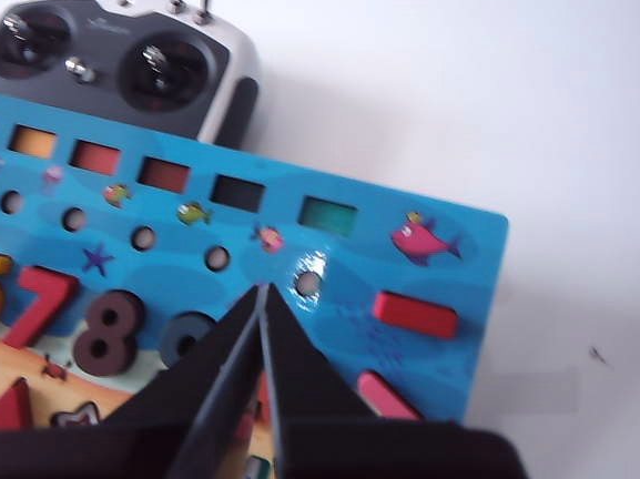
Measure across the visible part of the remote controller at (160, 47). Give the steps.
Real span ≈ 16.2 cm
Endpoints: (4, 11), (258, 71)
Apparent span = √((258 - 4)² + (71 - 11)²) = 261 px
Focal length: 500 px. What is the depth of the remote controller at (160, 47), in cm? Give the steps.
Distance = focal length × real span / apparent span = 500 × 16.2 / 261 = 31.0 cm
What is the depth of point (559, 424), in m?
0.24
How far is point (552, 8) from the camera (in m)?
0.35
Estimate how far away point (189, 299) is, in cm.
24.0
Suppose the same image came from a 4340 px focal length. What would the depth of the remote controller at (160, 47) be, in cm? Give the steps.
Distance = focal length × real span / apparent span = 4340 × 16.2 / 261 = 269.4 cm
